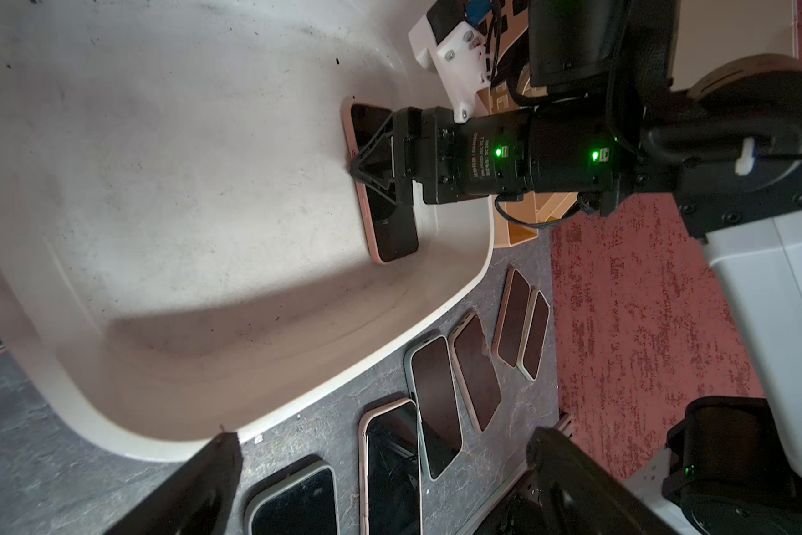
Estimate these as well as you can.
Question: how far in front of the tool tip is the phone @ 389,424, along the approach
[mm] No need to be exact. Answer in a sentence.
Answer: I'd say 151 millimetres.

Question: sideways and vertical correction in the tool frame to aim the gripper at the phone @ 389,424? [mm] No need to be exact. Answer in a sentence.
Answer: It's 1 millimetre to the right and 184 millimetres down.

